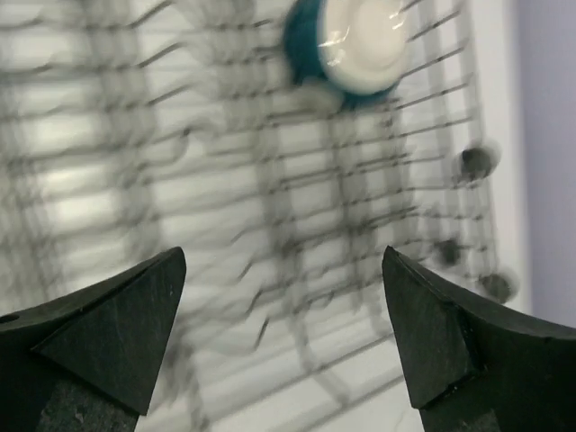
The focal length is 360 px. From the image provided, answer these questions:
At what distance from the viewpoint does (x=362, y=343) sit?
372 mm

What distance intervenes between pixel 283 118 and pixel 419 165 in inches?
6.64

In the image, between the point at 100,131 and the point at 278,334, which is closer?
the point at 100,131

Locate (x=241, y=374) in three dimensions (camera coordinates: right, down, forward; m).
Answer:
(-0.048, 0.144, 0.315)

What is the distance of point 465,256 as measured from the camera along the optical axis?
432mm

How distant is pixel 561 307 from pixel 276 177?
17.55 inches

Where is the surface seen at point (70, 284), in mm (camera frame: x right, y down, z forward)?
(-162, 51, 253)

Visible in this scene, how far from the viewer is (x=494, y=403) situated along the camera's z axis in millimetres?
67

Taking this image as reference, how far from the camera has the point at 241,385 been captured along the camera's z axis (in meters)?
0.316

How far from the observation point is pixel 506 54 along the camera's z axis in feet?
1.489

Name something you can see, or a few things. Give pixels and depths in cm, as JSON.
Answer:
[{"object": "cream bowl", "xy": [364, 45], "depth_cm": 26.7}]

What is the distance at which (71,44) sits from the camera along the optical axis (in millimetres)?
244

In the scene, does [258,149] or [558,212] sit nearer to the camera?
[258,149]

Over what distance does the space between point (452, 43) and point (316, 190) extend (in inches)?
9.94

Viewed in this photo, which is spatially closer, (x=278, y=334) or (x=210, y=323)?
(x=210, y=323)

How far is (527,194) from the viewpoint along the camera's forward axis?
0.493m

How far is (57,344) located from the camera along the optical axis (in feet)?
0.232

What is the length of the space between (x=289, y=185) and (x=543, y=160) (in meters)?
0.369
